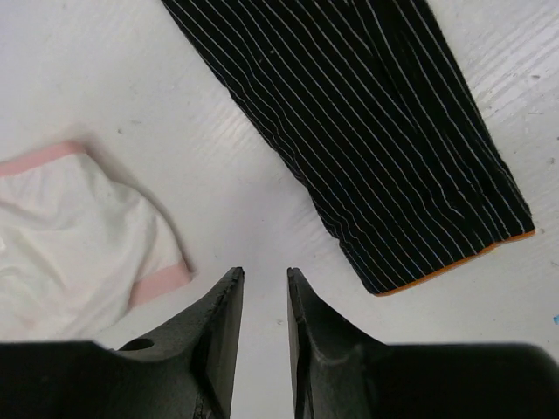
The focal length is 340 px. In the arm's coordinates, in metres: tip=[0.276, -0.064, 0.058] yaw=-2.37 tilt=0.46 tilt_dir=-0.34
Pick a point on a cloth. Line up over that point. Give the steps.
Cloth: pixel (88, 250)
Where the gripper would land: (289, 217)
Offset right in the image ~ -0.130 m
Offset up in the image ~ -0.034 m
Image right, in the arm's axes = (cos(yaw), sin(yaw)) = (cos(-2.37), sin(-2.37)) = (-0.717, -0.697)
Image up, in the arm's axes = (-sin(yaw), cos(yaw)) = (0.697, -0.717)
Move = offset right * image right + offset up * image up = -0.130 * (-0.717, -0.697) + (-0.034) * (0.697, -0.717) = (0.070, 0.115) m
Target = tip + move = (0.276, -0.064) + (0.070, 0.115) = (0.346, 0.051) m
Distance to move = sqrt(0.070**2 + 0.115**2) = 0.135 m
Lined up before moving (within 0.02 m)? 0.135 >= 0.02, so no
